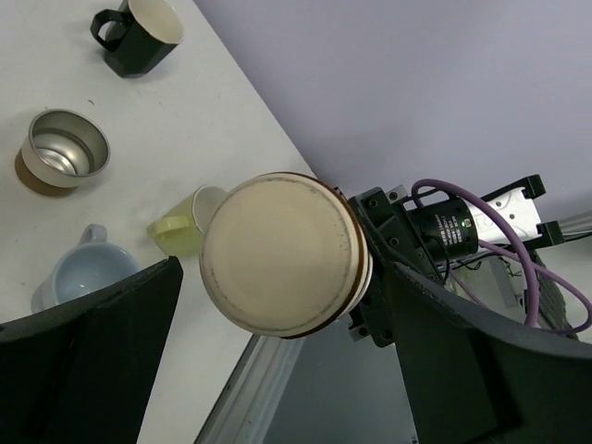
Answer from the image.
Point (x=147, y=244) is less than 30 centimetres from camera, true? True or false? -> False
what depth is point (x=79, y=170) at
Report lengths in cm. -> 42.8 centimetres
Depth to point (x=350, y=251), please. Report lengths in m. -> 0.137 metres
